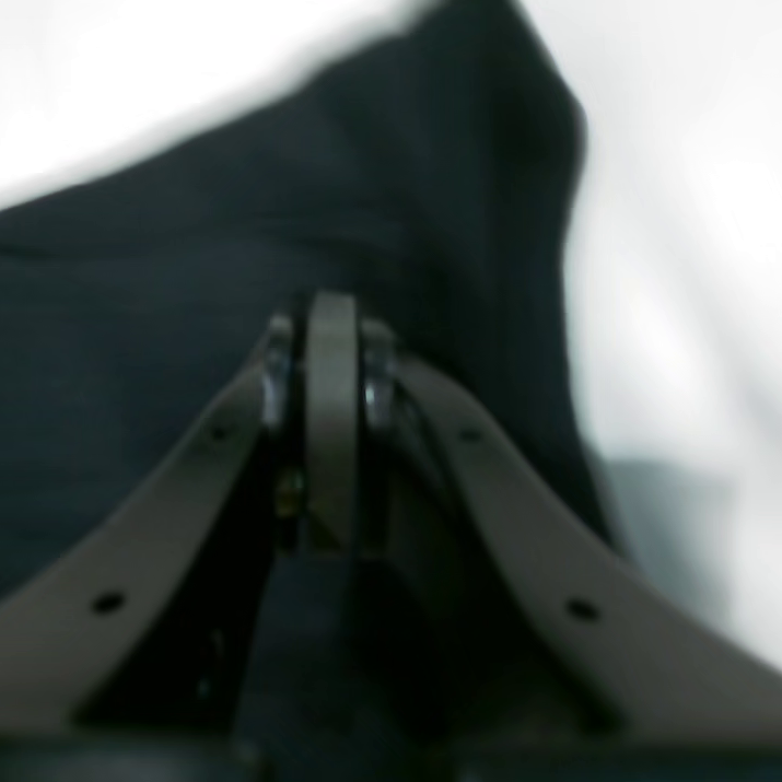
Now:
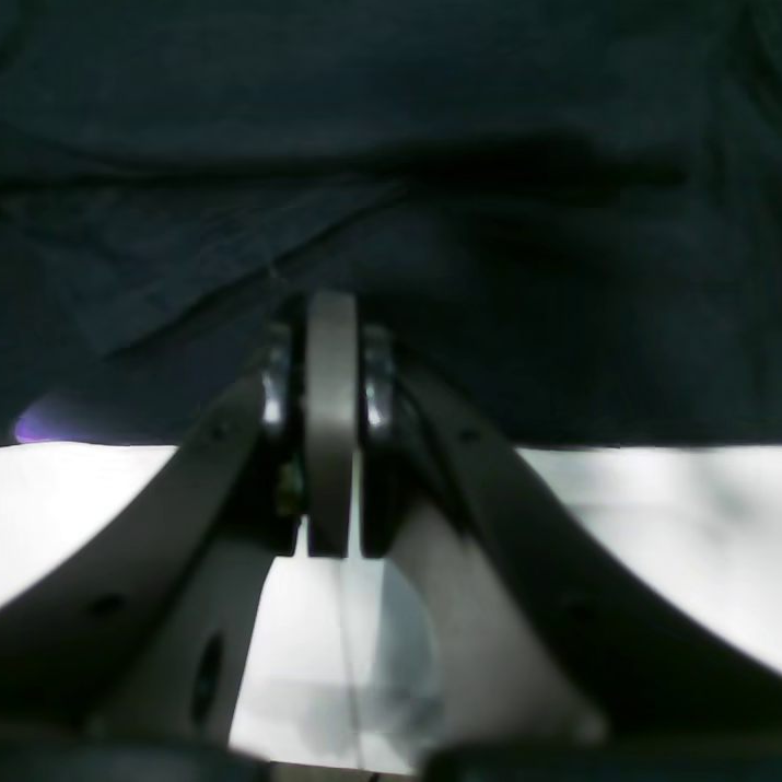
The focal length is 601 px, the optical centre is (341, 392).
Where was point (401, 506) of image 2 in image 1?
on the gripper
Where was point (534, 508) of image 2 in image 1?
on the gripper
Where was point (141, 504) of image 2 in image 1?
on the gripper
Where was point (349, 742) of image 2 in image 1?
out of view
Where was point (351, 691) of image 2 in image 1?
out of view
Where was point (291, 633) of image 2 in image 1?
out of view
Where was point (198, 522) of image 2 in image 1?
on the gripper
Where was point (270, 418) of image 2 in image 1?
on the gripper
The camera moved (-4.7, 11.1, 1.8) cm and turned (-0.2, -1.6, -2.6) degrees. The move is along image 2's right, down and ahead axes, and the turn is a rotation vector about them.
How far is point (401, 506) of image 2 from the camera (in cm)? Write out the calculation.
In image 1: it moves with the camera, so can't triangulate
Estimated depth ≈ 9.3 cm
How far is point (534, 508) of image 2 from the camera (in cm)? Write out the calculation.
In image 1: it moves with the camera, so can't triangulate
Estimated depth ≈ 7.1 cm
